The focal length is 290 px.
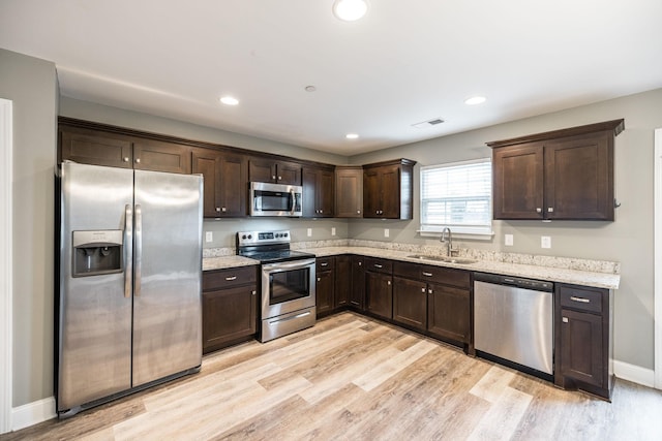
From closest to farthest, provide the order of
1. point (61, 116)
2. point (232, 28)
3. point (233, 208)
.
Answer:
point (232, 28) → point (61, 116) → point (233, 208)

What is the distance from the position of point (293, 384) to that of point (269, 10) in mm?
2772

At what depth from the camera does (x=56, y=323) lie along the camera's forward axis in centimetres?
218

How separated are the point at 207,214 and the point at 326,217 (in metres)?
1.91

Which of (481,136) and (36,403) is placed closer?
(36,403)

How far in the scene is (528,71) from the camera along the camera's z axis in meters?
2.30

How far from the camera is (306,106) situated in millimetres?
3072

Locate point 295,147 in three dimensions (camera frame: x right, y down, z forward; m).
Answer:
(-0.57, -1.18, 4.73)

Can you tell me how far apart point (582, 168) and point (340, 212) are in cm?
306

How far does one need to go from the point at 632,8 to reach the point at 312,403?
324cm

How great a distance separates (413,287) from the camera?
3660 mm

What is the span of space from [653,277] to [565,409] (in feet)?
4.72

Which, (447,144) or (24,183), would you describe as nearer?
(24,183)

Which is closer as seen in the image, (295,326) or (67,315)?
(67,315)

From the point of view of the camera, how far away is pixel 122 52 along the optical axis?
206 cm

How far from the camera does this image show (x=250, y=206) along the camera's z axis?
3.73 metres

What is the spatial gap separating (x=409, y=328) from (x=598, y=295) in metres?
1.99

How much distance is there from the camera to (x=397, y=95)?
2.78 m

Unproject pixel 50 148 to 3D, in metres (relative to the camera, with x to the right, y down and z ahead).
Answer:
(-2.06, -0.53, 2.15)

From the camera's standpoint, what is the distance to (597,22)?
1.72 meters

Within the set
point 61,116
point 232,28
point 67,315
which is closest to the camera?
point 232,28

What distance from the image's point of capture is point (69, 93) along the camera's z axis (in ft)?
8.99

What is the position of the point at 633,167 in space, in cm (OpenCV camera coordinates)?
(274, -48, 266)
